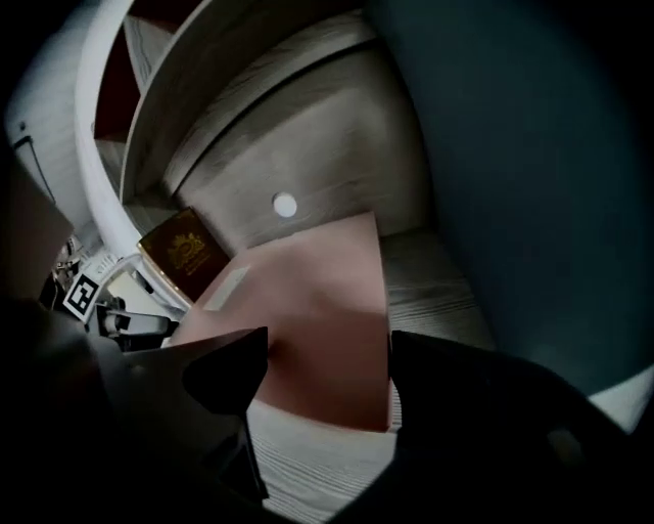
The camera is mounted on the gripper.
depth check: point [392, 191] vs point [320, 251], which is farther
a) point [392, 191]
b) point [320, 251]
a)
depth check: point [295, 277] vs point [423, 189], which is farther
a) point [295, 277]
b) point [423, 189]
b)
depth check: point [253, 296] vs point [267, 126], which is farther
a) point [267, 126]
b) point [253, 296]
a)
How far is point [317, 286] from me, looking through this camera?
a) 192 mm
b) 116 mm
b)
